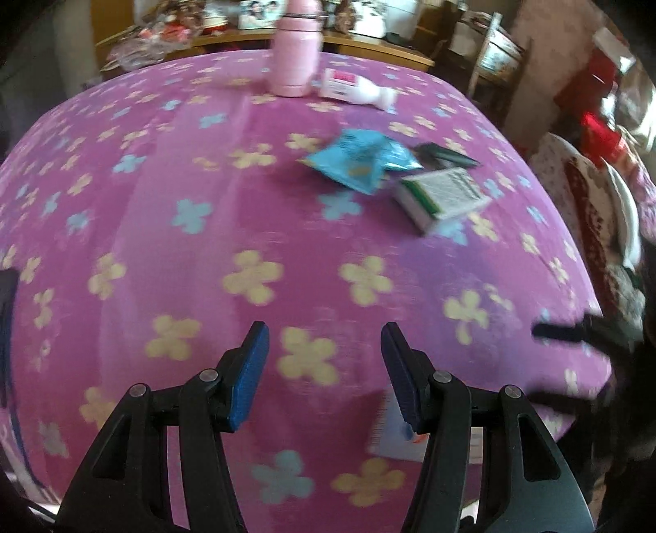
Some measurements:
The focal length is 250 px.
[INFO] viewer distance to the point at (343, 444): 127 mm
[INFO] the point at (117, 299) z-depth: 143 mm
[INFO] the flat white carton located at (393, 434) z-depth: 133 mm
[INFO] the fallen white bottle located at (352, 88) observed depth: 293 mm
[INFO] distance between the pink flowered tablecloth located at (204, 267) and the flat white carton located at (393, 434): 174 mm
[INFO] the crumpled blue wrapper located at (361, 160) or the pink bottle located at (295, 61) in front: the crumpled blue wrapper
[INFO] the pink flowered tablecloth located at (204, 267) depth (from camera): 169 mm
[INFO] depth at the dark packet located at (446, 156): 257 mm
